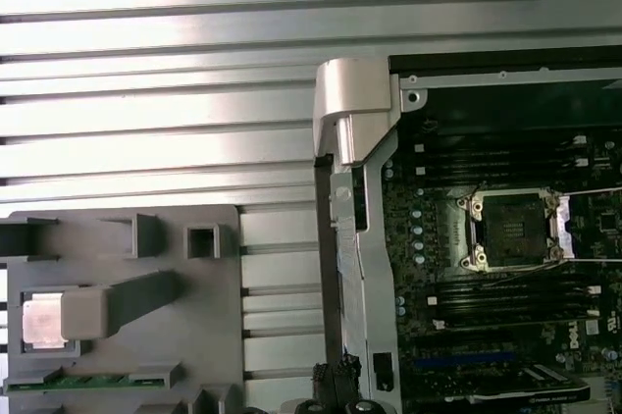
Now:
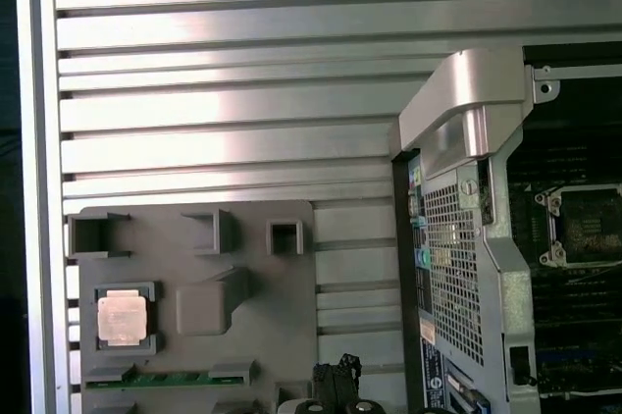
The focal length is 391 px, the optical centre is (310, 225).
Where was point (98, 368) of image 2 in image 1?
[24, 370]
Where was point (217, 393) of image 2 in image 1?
[143, 395]
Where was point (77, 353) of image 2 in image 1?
[5, 356]
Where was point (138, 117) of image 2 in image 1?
[68, 122]
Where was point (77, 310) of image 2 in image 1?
[6, 313]
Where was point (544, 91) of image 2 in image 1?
[412, 100]
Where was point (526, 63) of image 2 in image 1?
[392, 72]
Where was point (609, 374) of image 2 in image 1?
[517, 377]
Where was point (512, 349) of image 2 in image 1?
[375, 355]
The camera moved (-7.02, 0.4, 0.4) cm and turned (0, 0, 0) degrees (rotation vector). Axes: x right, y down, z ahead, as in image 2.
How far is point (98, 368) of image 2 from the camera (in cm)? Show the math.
Same point in image 1: (24, 370)
Lens distortion: small
Without the rotation = (24, 370) rotated by (0, 0, 0) degrees = (24, 370)
Parallax in x = 24 − 98 = -74 px
Pixels from centre = 24 − 310 = -286 px
Depth = (focal length × move right − pixels from centre × move ahead) / parallax = (391 × (-7.02) − (-286) × 0.4) / (-74) = (-2744.82 − (-114.4)) / (-74) = -2630.42 / (-74) = 35.5 cm
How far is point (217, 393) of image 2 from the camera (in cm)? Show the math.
Same point in image 1: (143, 395)
Lens distortion: small
Without the rotation = (143, 395) rotated by (0, 0, 0) degrees = (143, 395)
Parallax in x = 143 − 217 = -74 px
Pixels from centre = 143 − 310 = -167 px
Depth = (focal length × move right − pixels from centre × move ahead) / parallax = (391 × (-7.02) − (-167) × 0.4) / (-74) = (-2744.82 − (-66.8)) / (-74) = -2678.02 / (-74) = 36.2 cm
